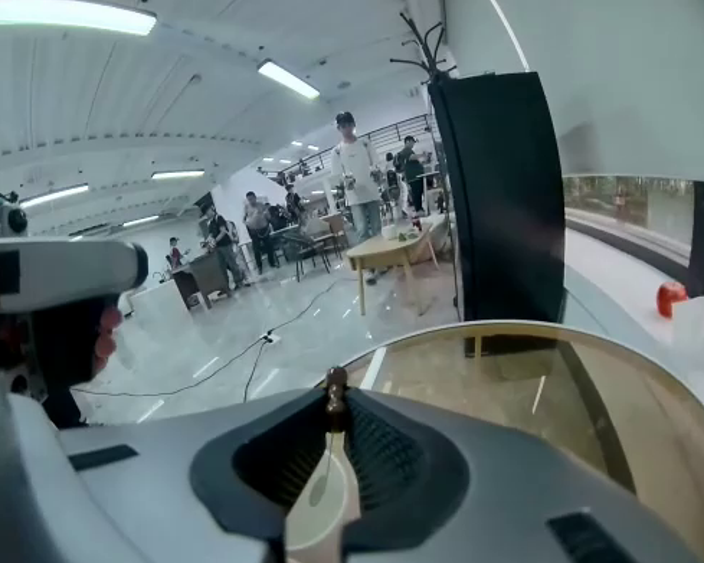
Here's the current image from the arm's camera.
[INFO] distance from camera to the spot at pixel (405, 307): 1.5 meters.
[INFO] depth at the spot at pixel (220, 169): 3.9 meters.
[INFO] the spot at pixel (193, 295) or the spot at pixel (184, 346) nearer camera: The spot at pixel (184, 346).
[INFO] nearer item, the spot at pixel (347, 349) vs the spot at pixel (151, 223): The spot at pixel (347, 349).
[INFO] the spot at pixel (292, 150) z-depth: 4.0 meters.
